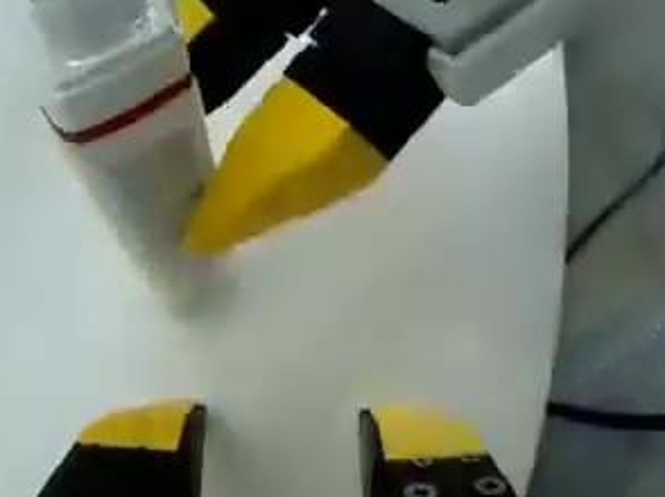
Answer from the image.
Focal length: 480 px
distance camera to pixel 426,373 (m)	0.138
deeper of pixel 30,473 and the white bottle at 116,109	pixel 30,473
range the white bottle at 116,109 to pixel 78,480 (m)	0.064
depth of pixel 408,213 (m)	0.167
